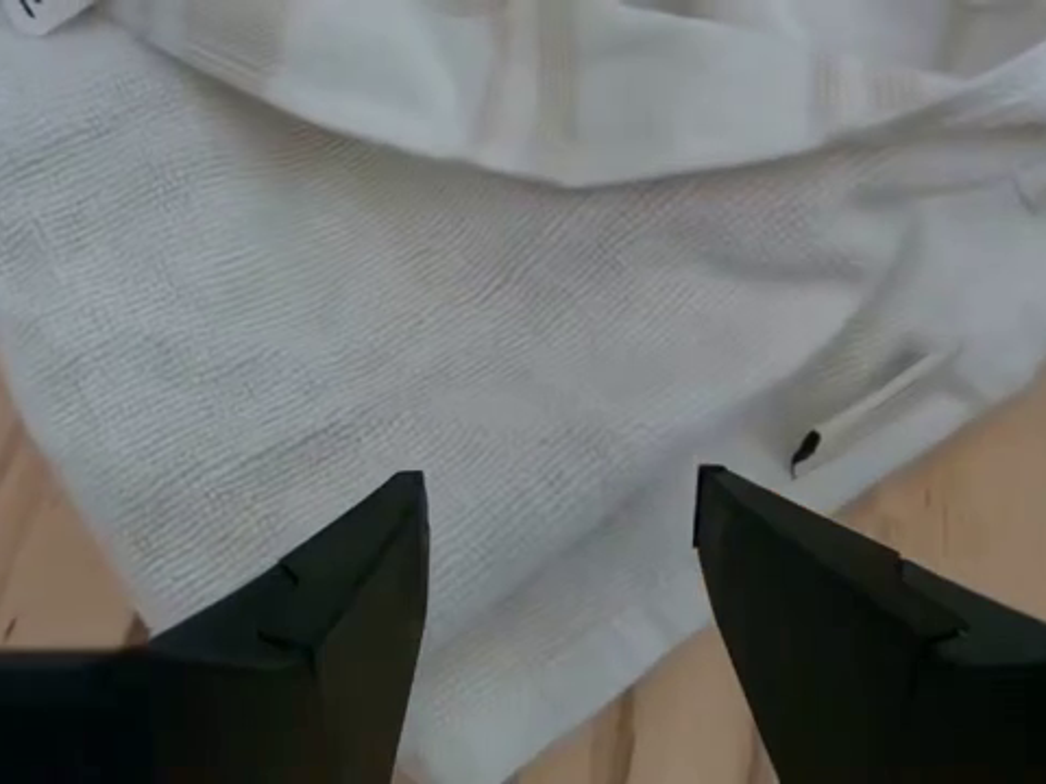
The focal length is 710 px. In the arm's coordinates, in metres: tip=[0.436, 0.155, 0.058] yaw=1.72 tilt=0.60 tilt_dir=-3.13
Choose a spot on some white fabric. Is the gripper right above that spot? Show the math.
White fabric: at (299, 312)
Spot straight below the gripper: (540, 520)
Offset right in the picture ≈ -0.047 m
Offset up in the picture ≈ 0.039 m
Picture right, in the arm's axes = (cos(yaw), sin(yaw)) = (cos(1.72), sin(1.72)) = (-0.149, 0.989)
Picture up, in the arm's axes = (-sin(yaw), cos(yaw)) = (-0.989, -0.149)
Move = offset right × picture right + offset up × picture up = -0.047 × (-0.149, 0.989) + 0.039 × (-0.989, -0.149) = (-0.032, -0.052) m
New position = tip + move = (0.436, 0.155) + (-0.032, -0.052) = (0.404, 0.103) m
Length of the move = √((-0.032)² + (-0.052)²) = 0.061 m
Lined up (within 0.02 m)? 0.061 ≥ 0.02, so no
